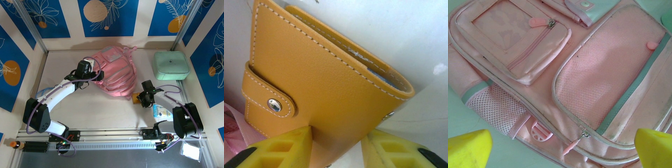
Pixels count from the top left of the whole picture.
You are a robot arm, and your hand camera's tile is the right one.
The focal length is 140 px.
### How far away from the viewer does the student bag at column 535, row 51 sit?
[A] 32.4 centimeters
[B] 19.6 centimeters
[B]

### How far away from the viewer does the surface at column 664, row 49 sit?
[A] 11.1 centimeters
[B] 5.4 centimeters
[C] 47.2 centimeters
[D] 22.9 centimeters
[D]

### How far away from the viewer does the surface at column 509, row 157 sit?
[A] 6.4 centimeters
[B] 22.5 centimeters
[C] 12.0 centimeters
[B]

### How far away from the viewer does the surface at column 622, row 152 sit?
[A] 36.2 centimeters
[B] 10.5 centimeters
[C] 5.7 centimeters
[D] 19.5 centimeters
[D]

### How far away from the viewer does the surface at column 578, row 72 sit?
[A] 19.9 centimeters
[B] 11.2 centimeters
[A]

